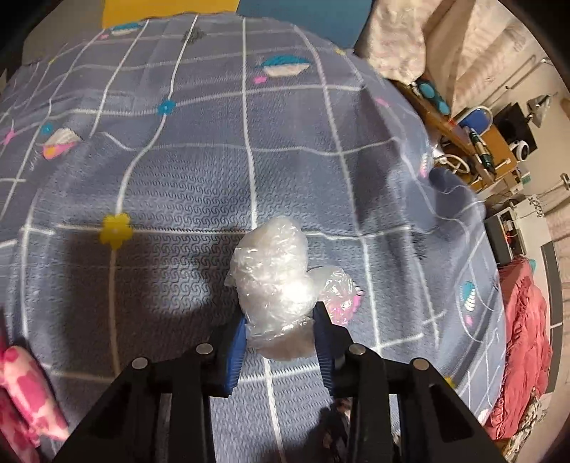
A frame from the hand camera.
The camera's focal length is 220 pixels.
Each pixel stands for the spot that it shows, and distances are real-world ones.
The spot at x=180, y=239 lies at a distance from the spot at x=293, y=87 of about 23.1 cm.
Seen from the camera, the spot at x=214, y=358 lies at a depth of 7.4 cm.
The distance from the camera to the spot at x=180, y=239 is 14.0 cm.
In camera coordinates, the spot at x=322, y=295 has a depth of 12.7 cm.
From the viewpoint of this photo, the spot at x=293, y=87 is 22.2 cm away.
